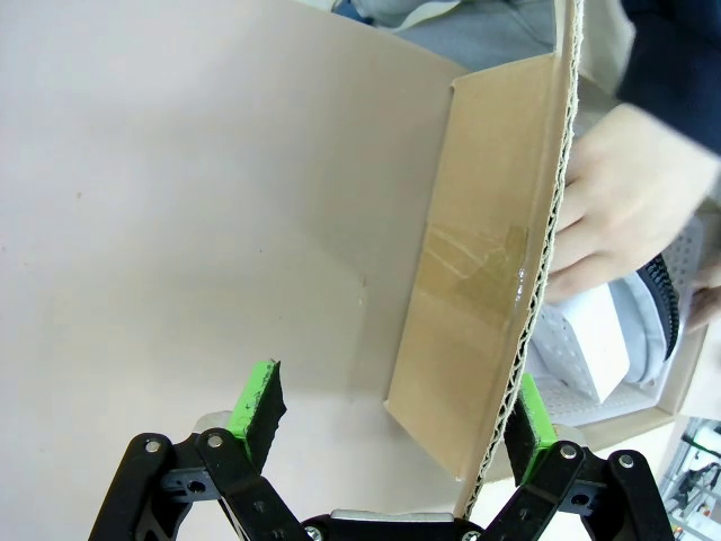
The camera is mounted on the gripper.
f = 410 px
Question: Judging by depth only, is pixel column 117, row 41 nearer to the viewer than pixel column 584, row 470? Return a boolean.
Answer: False

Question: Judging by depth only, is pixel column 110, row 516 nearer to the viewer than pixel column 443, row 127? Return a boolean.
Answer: True

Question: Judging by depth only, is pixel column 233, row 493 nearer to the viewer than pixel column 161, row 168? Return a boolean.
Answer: True

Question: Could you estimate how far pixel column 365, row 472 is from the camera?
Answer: Approximately 0.300 meters

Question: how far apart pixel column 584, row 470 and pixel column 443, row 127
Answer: Approximately 0.256 meters

